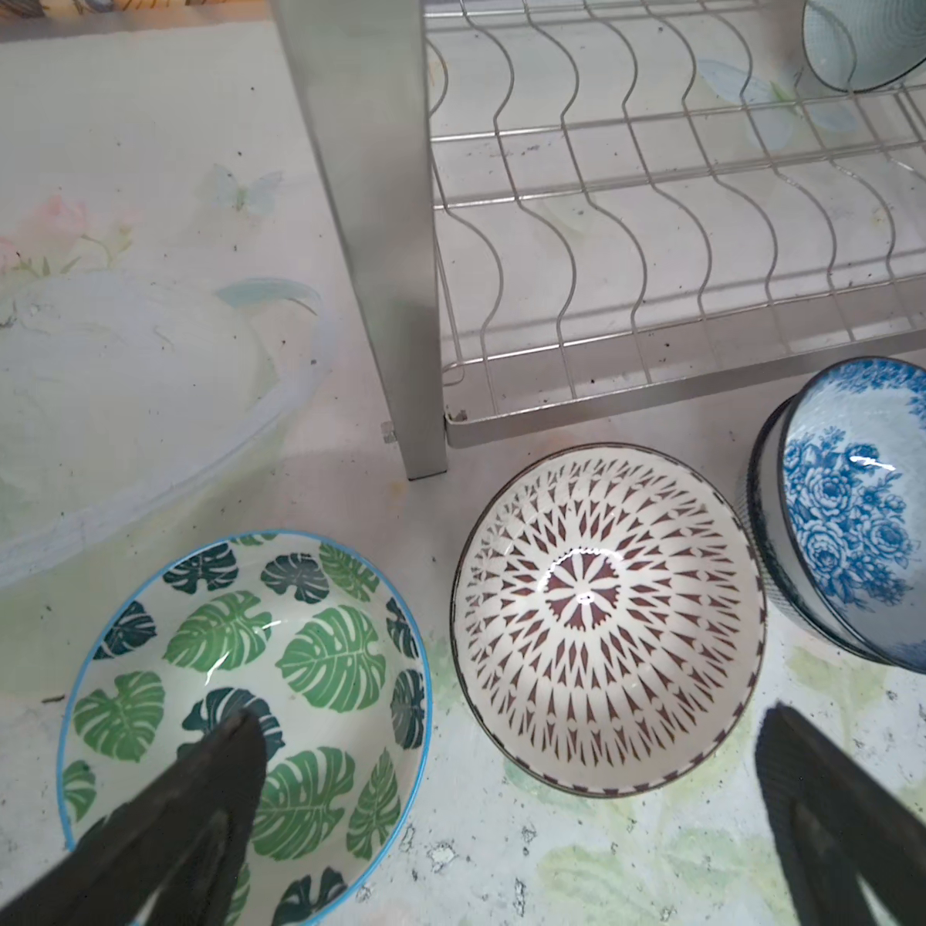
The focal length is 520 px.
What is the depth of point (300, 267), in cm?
29.2
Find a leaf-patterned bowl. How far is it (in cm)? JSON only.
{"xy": [274, 628], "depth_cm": 22.8}
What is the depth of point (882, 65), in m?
0.31
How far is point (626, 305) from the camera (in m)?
0.31
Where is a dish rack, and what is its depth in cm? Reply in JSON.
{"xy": [629, 233], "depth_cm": 31.6}
